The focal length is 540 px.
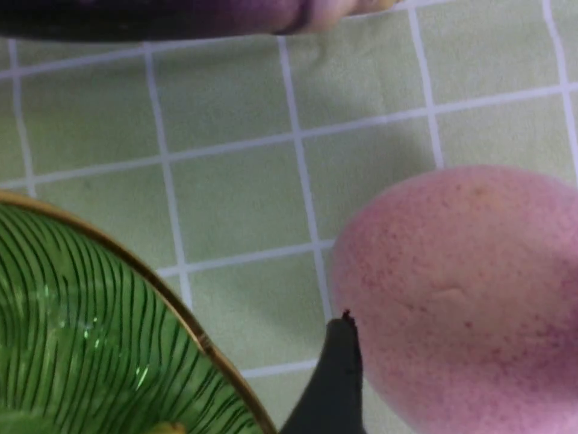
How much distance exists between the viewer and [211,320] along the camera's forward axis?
20.4 cm

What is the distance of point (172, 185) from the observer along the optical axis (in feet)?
0.680

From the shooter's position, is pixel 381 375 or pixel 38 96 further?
pixel 38 96

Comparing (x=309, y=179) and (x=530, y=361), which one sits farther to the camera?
(x=309, y=179)

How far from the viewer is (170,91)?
0.692 feet

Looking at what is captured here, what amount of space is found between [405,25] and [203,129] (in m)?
0.086

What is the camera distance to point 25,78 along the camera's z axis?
0.210 m

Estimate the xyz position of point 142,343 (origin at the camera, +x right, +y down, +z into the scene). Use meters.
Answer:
(-0.050, 0.044, 0.188)

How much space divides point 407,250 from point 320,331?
0.073 m

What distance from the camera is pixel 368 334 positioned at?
0.144 metres

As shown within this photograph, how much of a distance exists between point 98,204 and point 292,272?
0.077 meters

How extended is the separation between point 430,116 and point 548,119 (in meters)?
0.044

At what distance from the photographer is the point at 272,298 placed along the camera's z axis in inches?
8.02

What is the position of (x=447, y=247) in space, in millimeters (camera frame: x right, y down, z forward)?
(40, 8, 137)

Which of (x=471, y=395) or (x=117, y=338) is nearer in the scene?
(x=471, y=395)

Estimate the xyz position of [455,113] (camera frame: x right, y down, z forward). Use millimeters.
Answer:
(63, -39, 207)

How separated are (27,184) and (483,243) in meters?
0.164

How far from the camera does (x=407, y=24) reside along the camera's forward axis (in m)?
0.208

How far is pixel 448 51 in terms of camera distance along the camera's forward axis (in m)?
0.208

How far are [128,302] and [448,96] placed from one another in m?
0.139

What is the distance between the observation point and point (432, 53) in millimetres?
208
